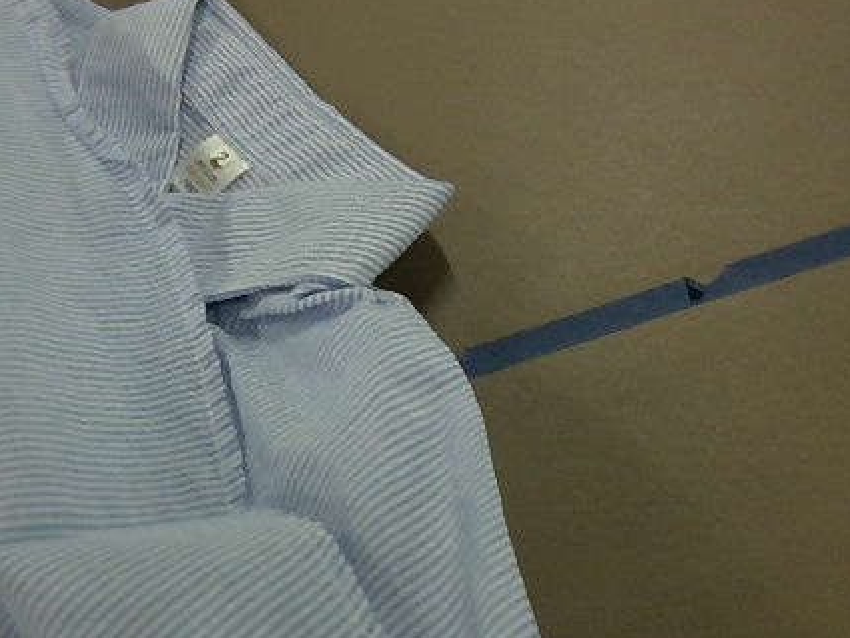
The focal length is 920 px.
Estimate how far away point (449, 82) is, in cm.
32.5
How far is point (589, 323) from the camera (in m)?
0.268
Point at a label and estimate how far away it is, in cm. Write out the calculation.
Location: (210, 168)
Endpoints: (189, 191), (233, 147)
Apparent span = √((233 − 189)² + (191 − 147)²) = 62 px
Physical span ≈ 2.2 cm
Depth = focal length × physical span ÷ apparent span = 920 × 2.2 ÷ 62 = 32.6 cm
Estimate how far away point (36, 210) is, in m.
0.285
